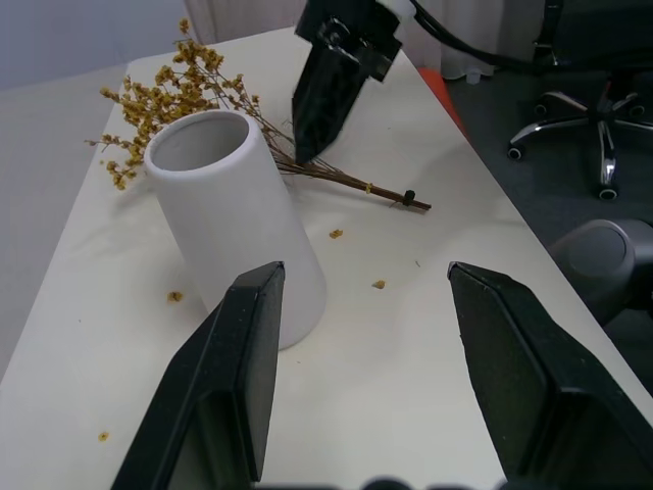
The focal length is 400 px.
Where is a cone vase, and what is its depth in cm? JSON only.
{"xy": [230, 204], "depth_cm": 17.6}
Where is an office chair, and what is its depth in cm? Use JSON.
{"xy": [606, 153], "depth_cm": 127.1}
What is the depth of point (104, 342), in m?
0.270
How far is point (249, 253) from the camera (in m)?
0.193
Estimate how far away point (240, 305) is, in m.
0.074
